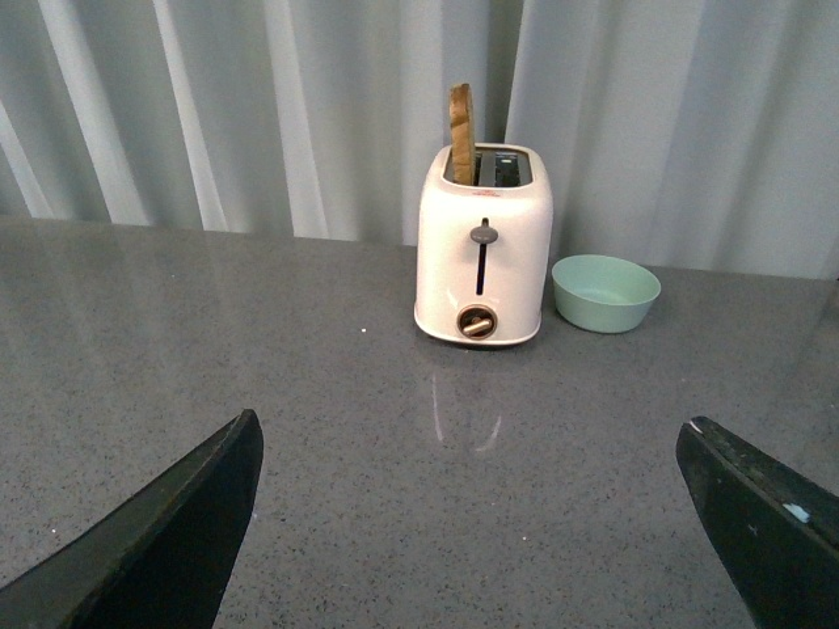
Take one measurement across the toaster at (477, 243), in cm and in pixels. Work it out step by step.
Actual size ≈ 12.1 cm
Opposite edges: (418, 239), (548, 248)
Apparent size = √((548 - 418)² + (248 - 239)²) = 130 px
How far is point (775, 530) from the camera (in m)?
0.08
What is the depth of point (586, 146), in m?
0.68
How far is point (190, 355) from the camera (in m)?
0.54
